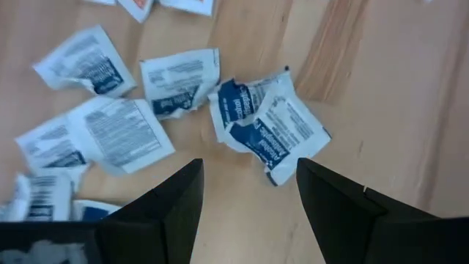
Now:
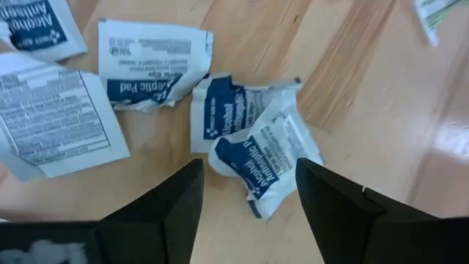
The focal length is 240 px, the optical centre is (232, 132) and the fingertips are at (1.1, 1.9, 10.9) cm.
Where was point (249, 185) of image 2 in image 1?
[262, 159]
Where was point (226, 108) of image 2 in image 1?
[235, 102]
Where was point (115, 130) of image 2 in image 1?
[162, 135]
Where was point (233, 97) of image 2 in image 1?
[238, 93]
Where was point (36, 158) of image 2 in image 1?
[119, 162]
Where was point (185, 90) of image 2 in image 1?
[204, 96]
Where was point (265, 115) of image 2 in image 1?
[266, 102]
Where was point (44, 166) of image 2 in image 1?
[124, 166]
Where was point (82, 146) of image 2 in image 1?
[144, 149]
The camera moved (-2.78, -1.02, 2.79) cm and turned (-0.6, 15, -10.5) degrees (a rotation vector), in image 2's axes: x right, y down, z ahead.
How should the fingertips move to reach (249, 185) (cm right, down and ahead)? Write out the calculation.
Match in image 1: (262, 159)
Lens distortion: small
Corrected for the turn = (262, 159) rotated by (0.6, -15, 10.5) degrees = (194, 156)
Shift in x = 194 - 249 = -55 px
Pixels from centre = 194 - 232 = -38 px
Depth = (focal length * move right - pixels from centre * move ahead) / shift = (240 * (-2.78) - (-38) * 2.79) / (-55) = (-667.2 - (-106.02)) / (-55) = -561.18 / (-55) = 10.2 cm
Right of the camera = (x - centre x) * depth / focal length = (249 - 232) * 10.2 / 240 = 0.7 cm
Down from the camera = (y - centre y) * depth / focal length = (185 - 132) * 10.2 / 240 = 2.3 cm
Offset = (right, down, depth) - fingertips = (0.7, 2.3, 10.2) - (1.1, 1.9, 10.9) = (-0.4, 0.4, -0.7) cm
Between the fingers? yes
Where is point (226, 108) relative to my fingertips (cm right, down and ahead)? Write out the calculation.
Match in image 1: (235, 102)
Lens distortion: small
Corrected for the turn = (235, 102) rotated by (0.6, -15, 10.5) degrees = (177, 94)
Shift in x = 177 - 226 = -49 px
Pixels from centre = 177 - 232 = -55 px
Depth = (focal length * move right - pixels from centre * move ahead) / shift = (240 * (-2.78) - (-55) * 2.79) / (-49) = (-667.2 - (-153.45)) / (-49) = -513.75 / (-49) = 10.5 cm
Right of the camera = (x - centre x) * depth / focal length = (226 - 232) * 10.5 / 240 = -0.3 cm
Down from the camera = (y - centre y) * depth / focal length = (108 - 132) * 10.5 / 240 = -1.1 cm
Offset = (right, down, depth) - fingertips = (-0.3, -1.1, 10.5) - (1.1, 1.9, 10.9) = (-1.4, -3.0, -0.4) cm
Between the fingers? no
